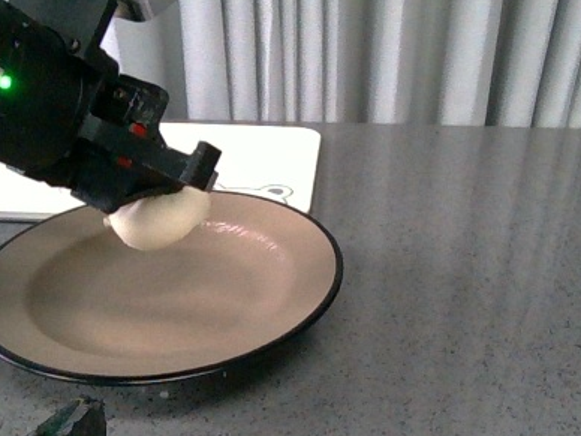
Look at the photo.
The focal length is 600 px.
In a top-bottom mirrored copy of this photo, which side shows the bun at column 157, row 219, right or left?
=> left
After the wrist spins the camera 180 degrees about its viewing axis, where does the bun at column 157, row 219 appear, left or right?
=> right
